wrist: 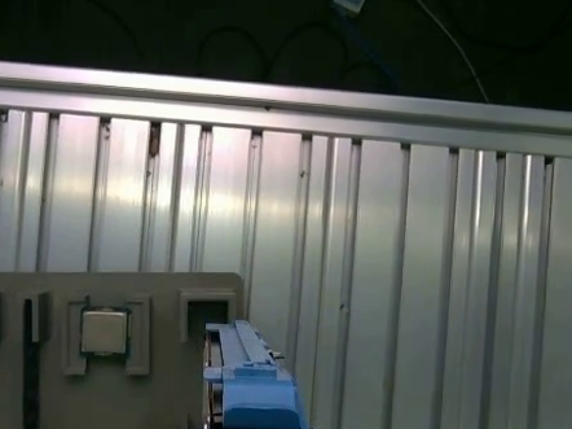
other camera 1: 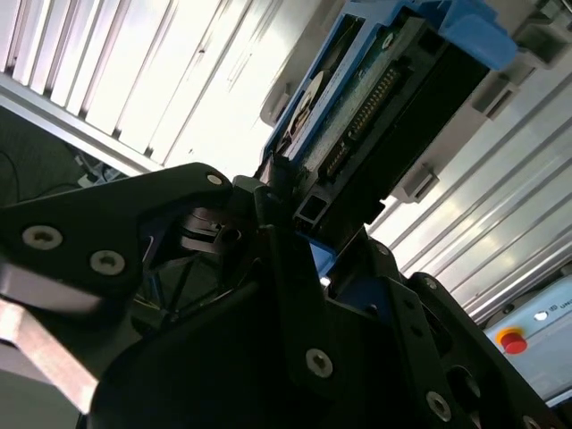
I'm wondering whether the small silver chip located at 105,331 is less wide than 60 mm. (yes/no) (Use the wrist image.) yes
